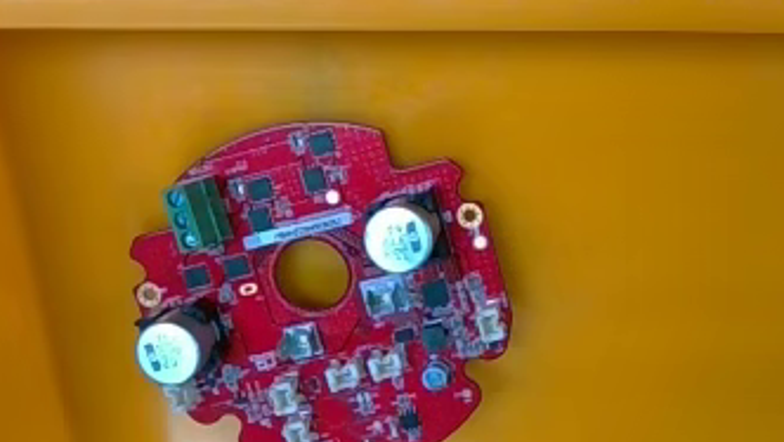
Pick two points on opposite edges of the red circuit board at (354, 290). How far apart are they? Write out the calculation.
True size ≈ 7.3 cm
Endpoints: (212, 326), (494, 256)
Apparent size = sqrt((494 - 212)^2 + (326 - 256)^2) = 291 px
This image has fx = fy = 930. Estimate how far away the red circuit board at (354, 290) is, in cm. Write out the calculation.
Depth = focal length * true size / apparent size = 930 * 7.3 / 291 = 23.3 cm
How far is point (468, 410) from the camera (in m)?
0.241
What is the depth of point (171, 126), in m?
0.224
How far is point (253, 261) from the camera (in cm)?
22.8
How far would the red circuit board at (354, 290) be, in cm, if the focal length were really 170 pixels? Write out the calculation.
Depth = focal length * true size / apparent size = 170 * 7.3 / 291 = 4.3 cm
